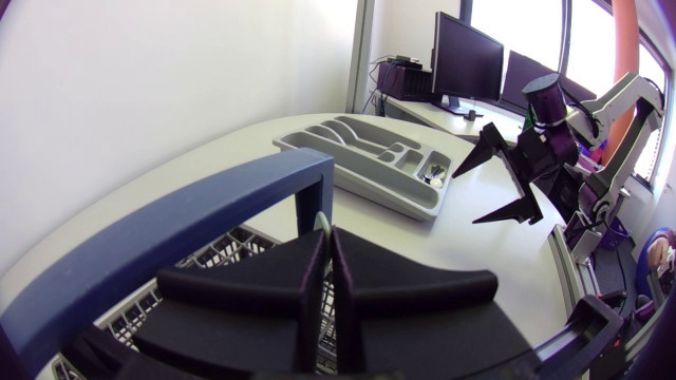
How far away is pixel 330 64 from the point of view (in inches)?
43.93

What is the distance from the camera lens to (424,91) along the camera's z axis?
1.292 m

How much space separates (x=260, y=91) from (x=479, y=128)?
103.3cm

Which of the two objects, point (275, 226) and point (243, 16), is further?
point (243, 16)

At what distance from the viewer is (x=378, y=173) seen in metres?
0.473

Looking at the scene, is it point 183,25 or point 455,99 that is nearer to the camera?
point 183,25

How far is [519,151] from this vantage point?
0.246 m

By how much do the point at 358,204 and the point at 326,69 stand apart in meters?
0.881

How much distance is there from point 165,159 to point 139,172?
0.080 metres

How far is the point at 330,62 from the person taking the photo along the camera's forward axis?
110.8 centimetres

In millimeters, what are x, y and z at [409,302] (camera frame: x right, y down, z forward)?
(15, 24, 38)

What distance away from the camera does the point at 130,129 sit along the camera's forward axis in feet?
1.281

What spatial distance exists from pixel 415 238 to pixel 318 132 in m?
0.360

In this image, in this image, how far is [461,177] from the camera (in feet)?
1.768

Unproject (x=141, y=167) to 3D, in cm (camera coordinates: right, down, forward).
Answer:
(-44.2, -1.2, 44.0)

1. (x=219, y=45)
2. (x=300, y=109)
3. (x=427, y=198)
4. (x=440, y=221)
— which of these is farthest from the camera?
(x=300, y=109)

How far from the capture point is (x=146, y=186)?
1.304 ft

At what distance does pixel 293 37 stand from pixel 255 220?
0.737m

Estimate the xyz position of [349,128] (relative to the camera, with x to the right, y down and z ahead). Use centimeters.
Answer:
(5.6, -11.8, 63.0)

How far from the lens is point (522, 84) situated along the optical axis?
115.9 centimetres

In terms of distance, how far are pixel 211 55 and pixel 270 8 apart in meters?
0.281

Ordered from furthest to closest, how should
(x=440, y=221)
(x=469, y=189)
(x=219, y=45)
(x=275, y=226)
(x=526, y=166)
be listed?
(x=219, y=45)
(x=469, y=189)
(x=440, y=221)
(x=275, y=226)
(x=526, y=166)

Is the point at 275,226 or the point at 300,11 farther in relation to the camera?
the point at 300,11
